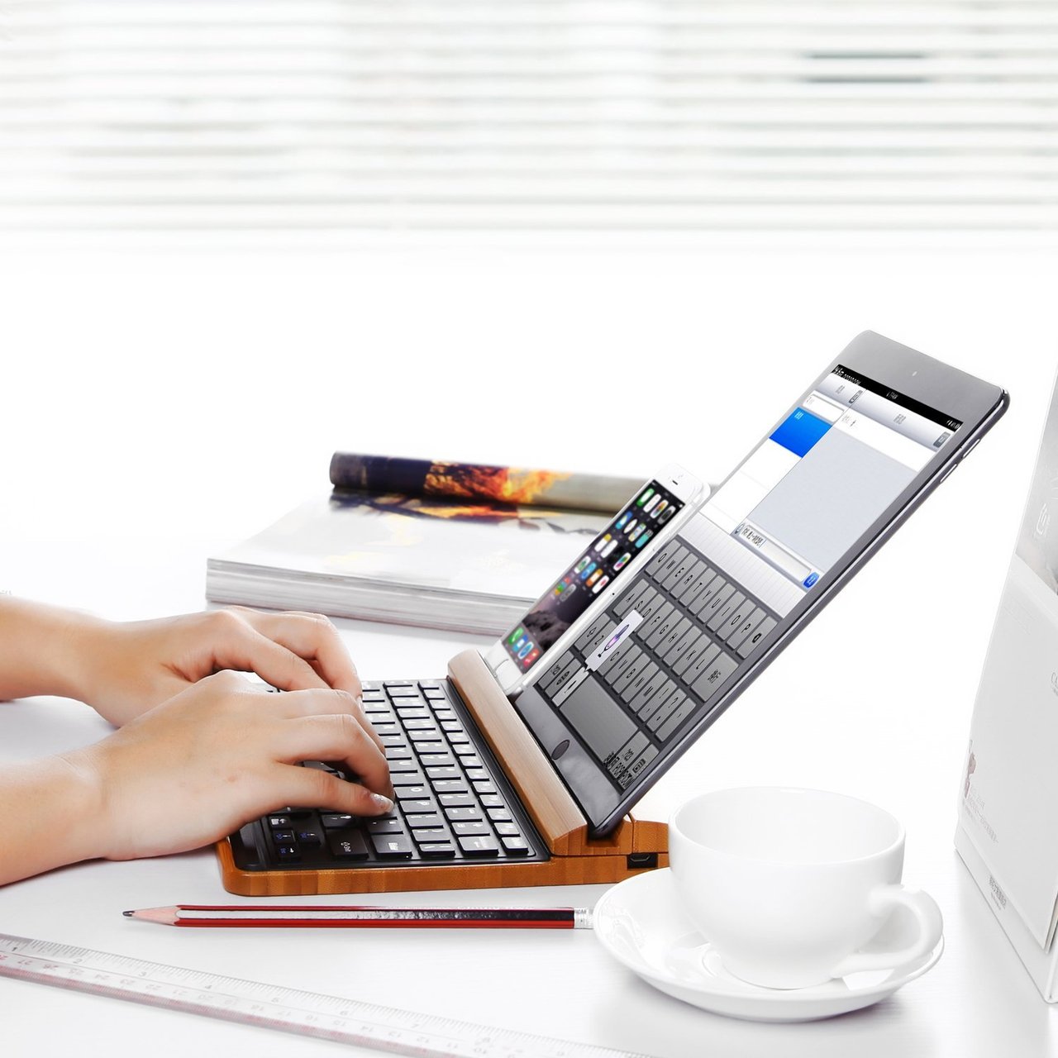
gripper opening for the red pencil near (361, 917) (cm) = 0.7
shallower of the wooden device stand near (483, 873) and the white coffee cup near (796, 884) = white coffee cup
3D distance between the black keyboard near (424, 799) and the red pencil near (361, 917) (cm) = 8.9
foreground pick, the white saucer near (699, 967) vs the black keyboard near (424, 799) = white saucer
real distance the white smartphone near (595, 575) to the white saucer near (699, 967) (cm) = 28.8
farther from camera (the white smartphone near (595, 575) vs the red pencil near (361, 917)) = white smartphone
